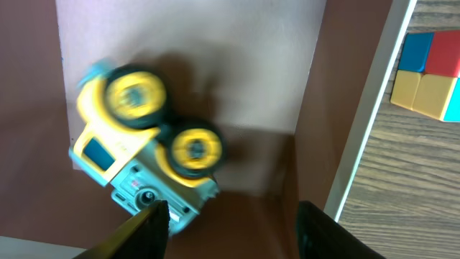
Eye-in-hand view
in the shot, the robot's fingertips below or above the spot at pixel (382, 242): above
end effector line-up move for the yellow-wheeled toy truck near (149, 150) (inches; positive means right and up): (-1.7, 0.2)
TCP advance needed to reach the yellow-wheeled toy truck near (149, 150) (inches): 1.6
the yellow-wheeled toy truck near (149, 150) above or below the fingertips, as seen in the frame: above
